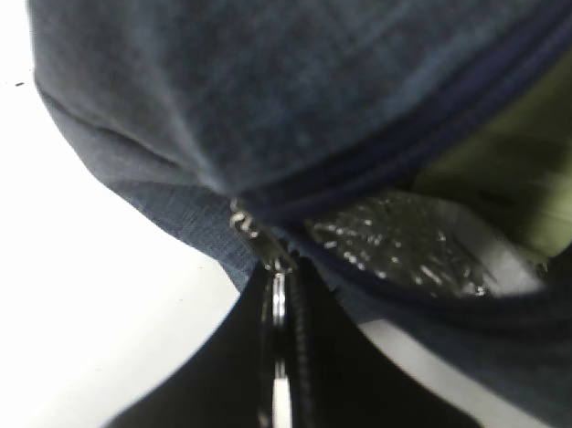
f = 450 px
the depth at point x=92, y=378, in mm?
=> 198 mm
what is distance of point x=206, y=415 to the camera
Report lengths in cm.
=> 5.9 cm
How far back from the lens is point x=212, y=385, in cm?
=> 6.7 cm
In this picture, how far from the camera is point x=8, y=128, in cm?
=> 30.1 cm
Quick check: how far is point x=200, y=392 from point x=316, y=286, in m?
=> 0.041 m
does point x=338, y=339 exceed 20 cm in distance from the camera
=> nope
